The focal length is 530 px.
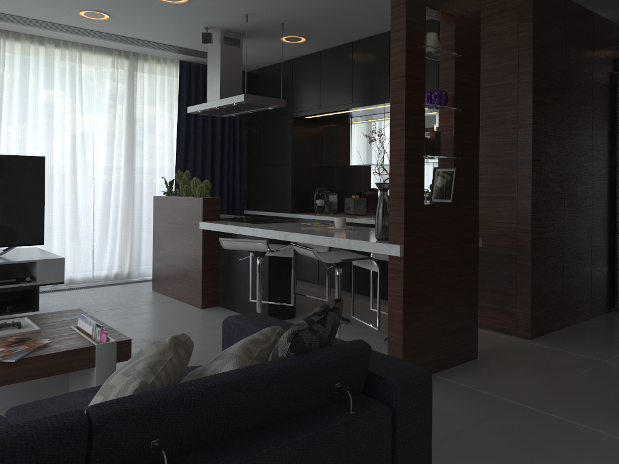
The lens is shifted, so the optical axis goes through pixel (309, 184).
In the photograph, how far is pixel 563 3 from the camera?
409 cm

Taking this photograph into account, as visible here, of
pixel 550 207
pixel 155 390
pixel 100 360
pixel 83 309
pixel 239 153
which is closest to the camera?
pixel 155 390

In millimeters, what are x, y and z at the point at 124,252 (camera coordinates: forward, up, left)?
(5956, -764, 2060)

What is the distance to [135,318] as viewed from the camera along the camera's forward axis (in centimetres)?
428

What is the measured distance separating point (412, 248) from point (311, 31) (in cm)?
286

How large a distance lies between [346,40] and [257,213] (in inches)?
95.3

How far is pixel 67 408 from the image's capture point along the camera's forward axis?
182 centimetres

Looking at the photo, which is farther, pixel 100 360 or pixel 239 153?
pixel 239 153

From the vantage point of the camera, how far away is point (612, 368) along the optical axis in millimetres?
3207

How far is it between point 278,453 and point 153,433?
1.02 feet

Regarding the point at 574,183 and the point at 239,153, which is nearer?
the point at 574,183

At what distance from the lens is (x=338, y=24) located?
4858 millimetres

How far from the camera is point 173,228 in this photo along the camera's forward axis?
5.07m

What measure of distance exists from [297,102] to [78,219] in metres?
2.68

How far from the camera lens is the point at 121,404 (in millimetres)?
1135

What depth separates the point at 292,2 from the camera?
14.1ft

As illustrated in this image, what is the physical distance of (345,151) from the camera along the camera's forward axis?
20.2 ft

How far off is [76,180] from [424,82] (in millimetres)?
4074

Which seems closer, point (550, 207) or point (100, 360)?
point (100, 360)

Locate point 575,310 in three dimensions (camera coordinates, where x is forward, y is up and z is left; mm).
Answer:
(4236, -999, -2108)

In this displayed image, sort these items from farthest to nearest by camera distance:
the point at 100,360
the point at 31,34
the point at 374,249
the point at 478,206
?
the point at 31,34 → the point at 478,206 → the point at 374,249 → the point at 100,360

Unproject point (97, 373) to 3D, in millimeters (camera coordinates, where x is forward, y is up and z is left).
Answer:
(2424, -860, 962)

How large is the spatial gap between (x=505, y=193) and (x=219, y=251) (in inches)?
96.1
